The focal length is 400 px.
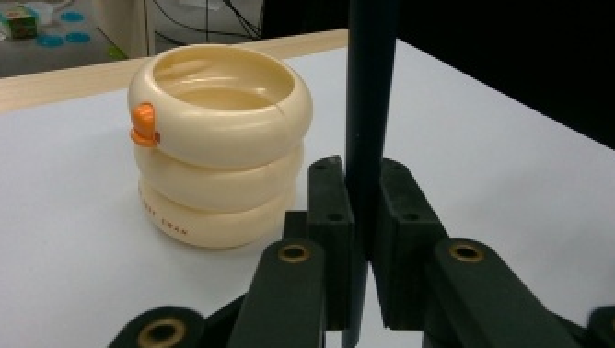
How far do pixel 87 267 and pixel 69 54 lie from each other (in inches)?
70.98

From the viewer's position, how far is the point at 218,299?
0.231 m

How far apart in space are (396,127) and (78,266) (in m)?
0.301

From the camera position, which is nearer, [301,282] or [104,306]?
[301,282]

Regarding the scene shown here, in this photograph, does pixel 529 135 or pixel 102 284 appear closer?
pixel 102 284

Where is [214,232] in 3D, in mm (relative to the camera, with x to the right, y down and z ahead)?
(-54, 34, 238)

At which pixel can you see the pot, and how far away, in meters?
(220, 146), 0.199 meters

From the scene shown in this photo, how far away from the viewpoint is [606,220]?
0.345 meters

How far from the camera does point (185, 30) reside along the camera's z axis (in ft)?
6.590

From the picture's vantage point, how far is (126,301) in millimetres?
221

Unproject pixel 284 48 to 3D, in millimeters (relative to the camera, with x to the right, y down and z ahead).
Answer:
(-32, -178, 563)

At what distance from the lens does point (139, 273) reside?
0.235 metres

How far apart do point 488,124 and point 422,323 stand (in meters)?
0.417

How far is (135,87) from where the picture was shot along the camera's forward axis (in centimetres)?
21.0

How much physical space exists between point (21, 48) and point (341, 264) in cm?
205.9

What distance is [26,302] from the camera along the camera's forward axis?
0.692 feet

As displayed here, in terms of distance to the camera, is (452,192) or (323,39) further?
(323,39)

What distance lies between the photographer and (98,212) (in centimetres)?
26.3

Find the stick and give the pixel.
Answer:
(371, 80)
